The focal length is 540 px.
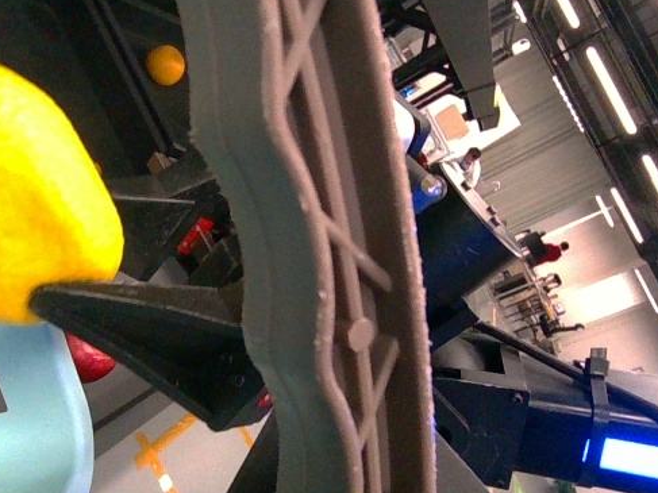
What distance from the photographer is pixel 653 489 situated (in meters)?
0.259

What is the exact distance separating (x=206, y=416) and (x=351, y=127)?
12.0 centimetres

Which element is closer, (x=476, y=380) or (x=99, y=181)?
(x=99, y=181)

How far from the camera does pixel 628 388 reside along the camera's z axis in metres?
0.271

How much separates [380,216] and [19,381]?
205mm

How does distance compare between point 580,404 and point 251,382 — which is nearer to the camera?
point 251,382

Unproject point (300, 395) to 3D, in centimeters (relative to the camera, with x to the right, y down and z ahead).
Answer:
(-0.3, 1.7, 6.2)

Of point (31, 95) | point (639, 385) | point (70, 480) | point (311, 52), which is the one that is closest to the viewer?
point (311, 52)

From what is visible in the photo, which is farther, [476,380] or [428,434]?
[476,380]

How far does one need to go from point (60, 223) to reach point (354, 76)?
101mm

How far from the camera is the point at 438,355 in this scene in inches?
9.65

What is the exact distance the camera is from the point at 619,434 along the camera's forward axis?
25.3 centimetres

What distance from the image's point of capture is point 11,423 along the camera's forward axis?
21.2 centimetres

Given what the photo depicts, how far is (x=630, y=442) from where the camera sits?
0.253 m

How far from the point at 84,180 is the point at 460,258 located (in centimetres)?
13.9

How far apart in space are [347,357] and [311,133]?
2.7cm

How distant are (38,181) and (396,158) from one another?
103 millimetres

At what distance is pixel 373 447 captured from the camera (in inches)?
2.54

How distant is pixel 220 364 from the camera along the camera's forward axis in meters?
0.155

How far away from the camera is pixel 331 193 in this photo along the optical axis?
63 mm

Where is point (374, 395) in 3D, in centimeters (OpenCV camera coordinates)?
(0.5, 1.8, 6.5)

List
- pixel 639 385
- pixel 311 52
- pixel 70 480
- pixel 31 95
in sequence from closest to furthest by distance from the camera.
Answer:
pixel 311 52, pixel 31 95, pixel 70 480, pixel 639 385

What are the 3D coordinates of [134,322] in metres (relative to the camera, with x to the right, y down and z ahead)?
(-0.054, 0.021, 0.144)
